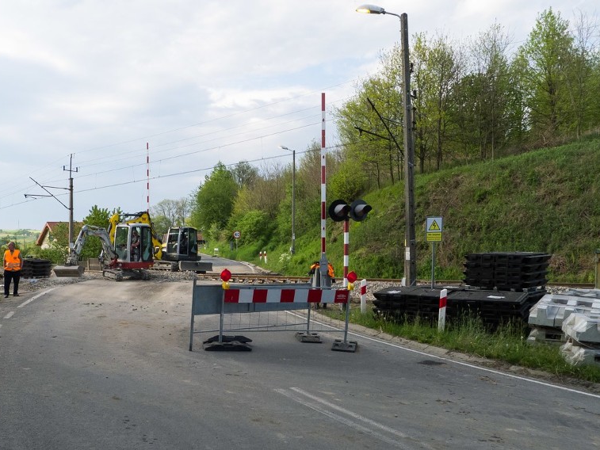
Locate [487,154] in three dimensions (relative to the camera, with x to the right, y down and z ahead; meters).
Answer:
(12.97, -4.85, 40.14)

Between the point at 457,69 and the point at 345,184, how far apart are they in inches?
465

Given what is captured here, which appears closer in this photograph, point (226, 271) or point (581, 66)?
point (226, 271)

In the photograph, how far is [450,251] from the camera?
29330 millimetres

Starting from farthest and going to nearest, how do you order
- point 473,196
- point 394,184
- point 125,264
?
point 394,184
point 473,196
point 125,264

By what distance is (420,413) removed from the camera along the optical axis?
6.35m

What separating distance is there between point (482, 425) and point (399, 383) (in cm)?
188

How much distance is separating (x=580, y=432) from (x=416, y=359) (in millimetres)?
3865

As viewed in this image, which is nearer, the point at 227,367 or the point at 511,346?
the point at 227,367

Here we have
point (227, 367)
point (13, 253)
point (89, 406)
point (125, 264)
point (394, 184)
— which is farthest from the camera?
point (394, 184)

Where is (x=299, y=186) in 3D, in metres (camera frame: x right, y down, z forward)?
(-0.08, -3.41, 51.23)

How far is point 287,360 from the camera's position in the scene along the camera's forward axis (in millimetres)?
9170

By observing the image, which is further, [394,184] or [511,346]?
[394,184]

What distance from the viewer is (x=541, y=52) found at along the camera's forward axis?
37.2m

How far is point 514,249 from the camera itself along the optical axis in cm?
2722

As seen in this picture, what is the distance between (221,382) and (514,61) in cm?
3694

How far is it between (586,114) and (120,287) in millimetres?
30647

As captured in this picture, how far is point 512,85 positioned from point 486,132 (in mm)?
3432

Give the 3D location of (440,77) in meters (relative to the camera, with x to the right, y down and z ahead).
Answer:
(9.11, -9.61, 37.69)

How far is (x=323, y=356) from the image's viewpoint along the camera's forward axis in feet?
31.5

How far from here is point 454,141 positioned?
39.5 meters

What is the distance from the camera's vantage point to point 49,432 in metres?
5.19

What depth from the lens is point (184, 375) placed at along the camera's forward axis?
7.77 m
